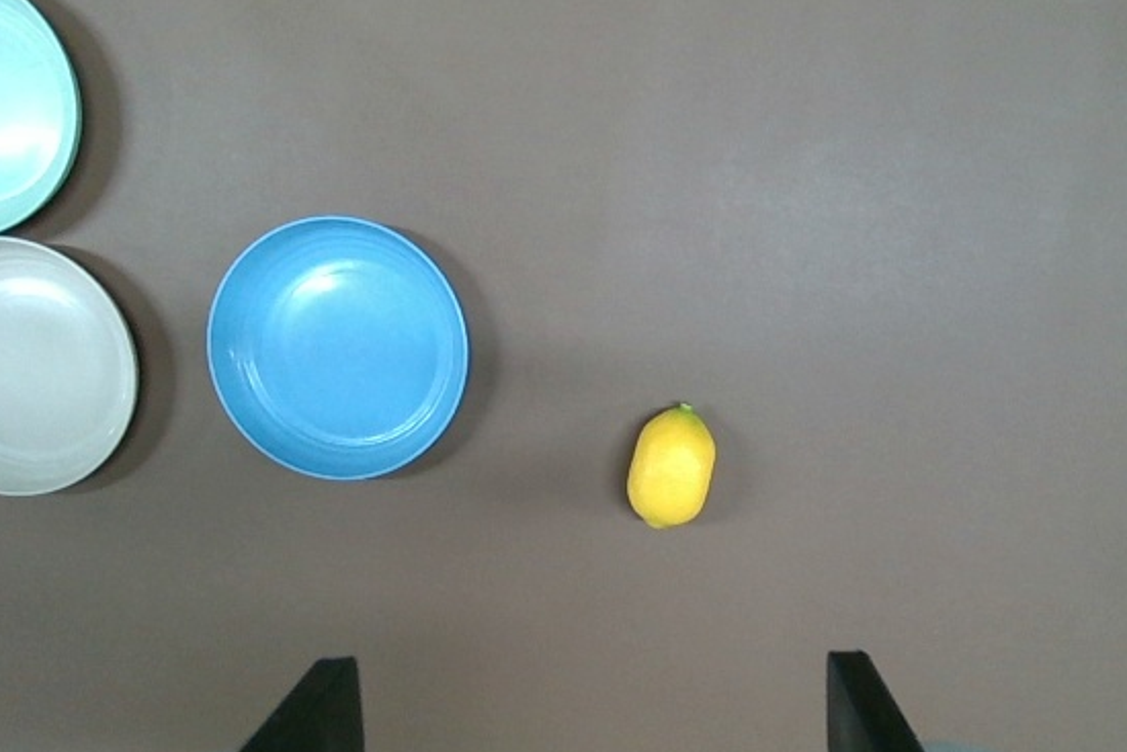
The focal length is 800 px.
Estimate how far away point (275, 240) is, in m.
0.60
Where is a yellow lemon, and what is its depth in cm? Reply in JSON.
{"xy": [673, 468], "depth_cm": 55.4}
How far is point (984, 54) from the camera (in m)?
0.57
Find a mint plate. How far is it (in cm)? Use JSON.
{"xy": [21, 97], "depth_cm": 59.6}
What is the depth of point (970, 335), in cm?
59.7
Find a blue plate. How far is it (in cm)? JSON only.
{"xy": [337, 351], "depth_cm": 61.5}
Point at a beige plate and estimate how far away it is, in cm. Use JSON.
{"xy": [52, 363], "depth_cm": 62.3}
